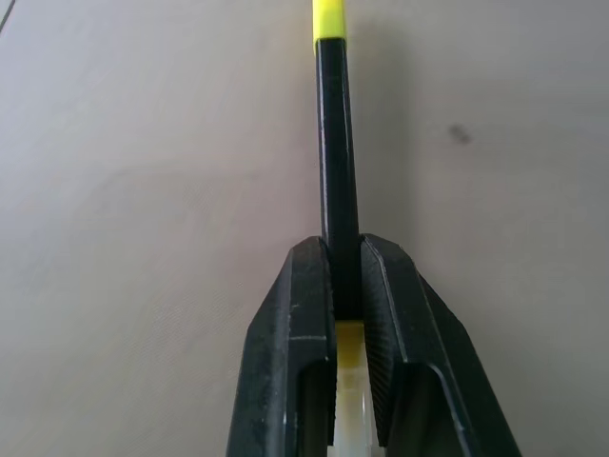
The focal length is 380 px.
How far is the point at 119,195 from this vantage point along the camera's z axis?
11.0 cm

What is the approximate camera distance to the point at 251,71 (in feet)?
0.381

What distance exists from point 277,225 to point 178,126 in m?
0.045

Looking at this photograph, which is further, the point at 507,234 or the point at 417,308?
the point at 507,234

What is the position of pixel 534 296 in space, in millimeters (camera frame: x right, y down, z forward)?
(60, 17, 96)

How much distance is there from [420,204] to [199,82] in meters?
0.077

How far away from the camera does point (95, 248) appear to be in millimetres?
106

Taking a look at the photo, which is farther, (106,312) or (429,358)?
(106,312)

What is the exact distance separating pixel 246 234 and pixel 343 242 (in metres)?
0.028

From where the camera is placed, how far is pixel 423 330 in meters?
0.062

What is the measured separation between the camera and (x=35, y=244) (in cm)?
10.8

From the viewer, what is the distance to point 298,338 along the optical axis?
0.060 m

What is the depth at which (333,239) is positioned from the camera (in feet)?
0.298

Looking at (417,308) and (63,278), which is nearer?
(417,308)

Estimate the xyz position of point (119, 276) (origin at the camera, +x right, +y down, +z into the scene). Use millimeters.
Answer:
(-51, 13, 103)

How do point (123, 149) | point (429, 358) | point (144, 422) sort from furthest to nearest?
point (123, 149)
point (144, 422)
point (429, 358)

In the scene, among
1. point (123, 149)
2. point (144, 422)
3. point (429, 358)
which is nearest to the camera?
point (429, 358)

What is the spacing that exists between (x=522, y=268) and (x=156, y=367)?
0.099m

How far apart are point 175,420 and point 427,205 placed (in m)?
0.086

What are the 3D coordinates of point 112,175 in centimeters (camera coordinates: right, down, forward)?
(-5.8, -1.7, 11.2)

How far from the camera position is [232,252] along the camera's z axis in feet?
0.337

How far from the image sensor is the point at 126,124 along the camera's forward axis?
116 mm

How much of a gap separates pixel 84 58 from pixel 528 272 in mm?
153
